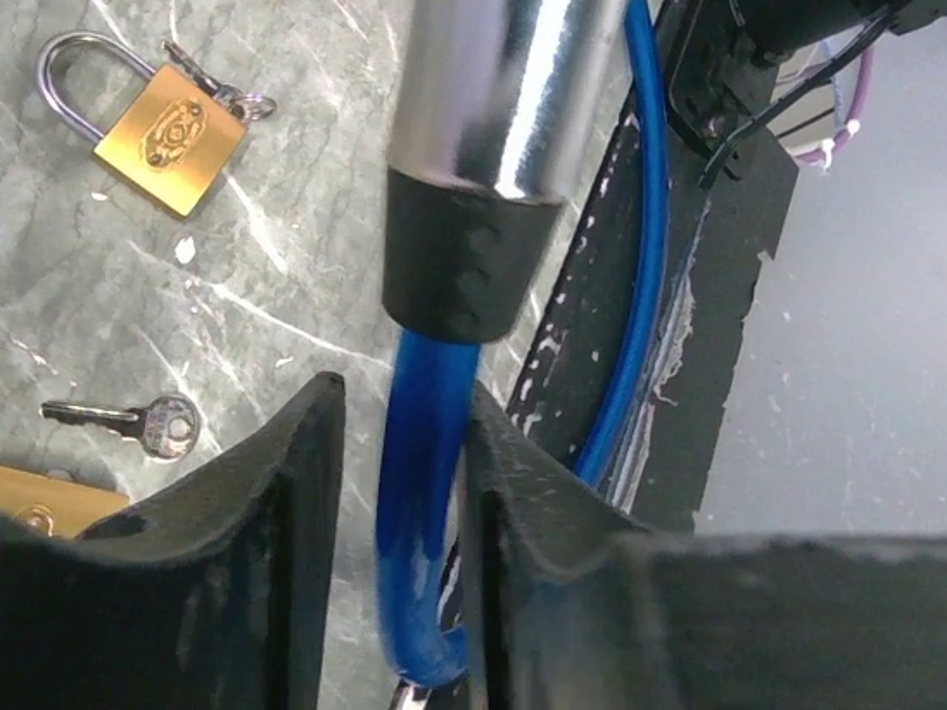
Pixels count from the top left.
gripper lateral delta to the small key at x=161, y=424 - left 7 centimeters
the brass padlock at x=166, y=147 left-right relation to gripper - left
jaw tips to the brass padlock at x=166, y=147 forward along the gripper's pointing direction - 9 centimeters
forward reach from the fingertips to the small key at x=161, y=424 - 3 centimeters
